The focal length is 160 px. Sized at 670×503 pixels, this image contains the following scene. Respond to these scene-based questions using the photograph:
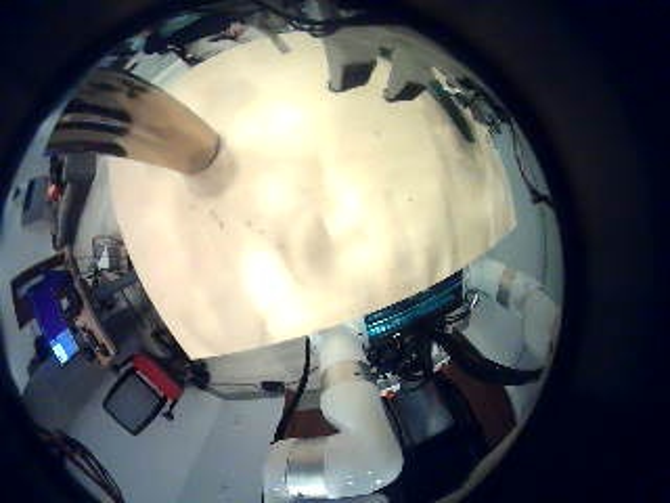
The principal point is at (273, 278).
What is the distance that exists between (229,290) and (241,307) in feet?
0.145

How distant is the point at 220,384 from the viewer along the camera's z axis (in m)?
1.528

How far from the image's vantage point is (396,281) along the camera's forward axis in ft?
0.839

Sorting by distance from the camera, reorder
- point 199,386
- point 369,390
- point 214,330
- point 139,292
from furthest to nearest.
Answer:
point 199,386 → point 139,292 → point 214,330 → point 369,390

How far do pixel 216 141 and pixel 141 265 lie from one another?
0.349 metres

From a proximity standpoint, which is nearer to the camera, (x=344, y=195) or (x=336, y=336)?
(x=344, y=195)

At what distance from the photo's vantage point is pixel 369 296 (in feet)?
0.897

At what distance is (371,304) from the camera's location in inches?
10.93

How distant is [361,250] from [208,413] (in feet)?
6.775

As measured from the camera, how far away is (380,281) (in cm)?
26.1

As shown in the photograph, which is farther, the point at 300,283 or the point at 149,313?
the point at 149,313

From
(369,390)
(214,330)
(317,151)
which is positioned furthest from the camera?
(214,330)

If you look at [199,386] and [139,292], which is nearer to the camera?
[139,292]

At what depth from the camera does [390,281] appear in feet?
0.846

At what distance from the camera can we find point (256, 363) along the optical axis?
1.327 metres

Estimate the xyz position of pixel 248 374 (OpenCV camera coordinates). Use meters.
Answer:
(-0.278, 0.948, 1.397)

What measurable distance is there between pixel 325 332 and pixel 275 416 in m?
1.433

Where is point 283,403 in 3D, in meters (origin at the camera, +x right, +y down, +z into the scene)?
(0.074, 1.215, 1.271)

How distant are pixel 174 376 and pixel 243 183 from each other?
1525 mm

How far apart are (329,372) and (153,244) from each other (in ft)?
1.504

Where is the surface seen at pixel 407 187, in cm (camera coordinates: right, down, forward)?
(23.4, -16.3, 19.9)

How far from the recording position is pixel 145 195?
272 mm

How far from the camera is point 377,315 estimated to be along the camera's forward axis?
33.5cm
